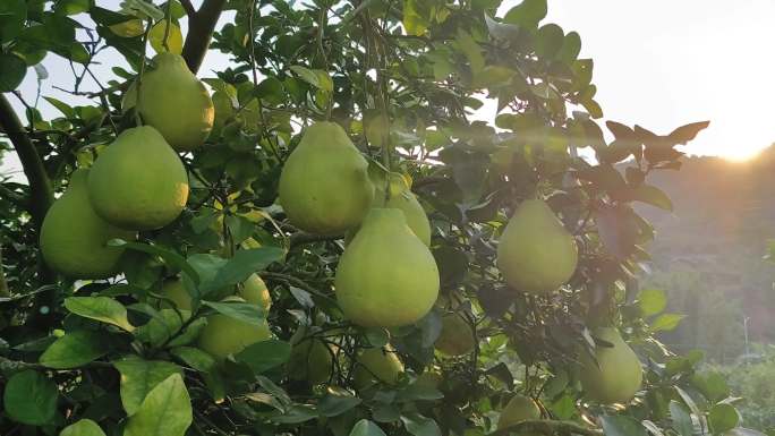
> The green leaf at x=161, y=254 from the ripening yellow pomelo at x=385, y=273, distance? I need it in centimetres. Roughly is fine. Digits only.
32
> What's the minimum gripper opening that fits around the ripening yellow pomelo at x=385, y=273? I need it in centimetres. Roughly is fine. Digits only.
14
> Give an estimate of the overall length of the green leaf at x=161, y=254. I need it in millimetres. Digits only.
121
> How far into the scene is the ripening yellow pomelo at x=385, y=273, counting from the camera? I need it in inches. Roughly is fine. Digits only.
59
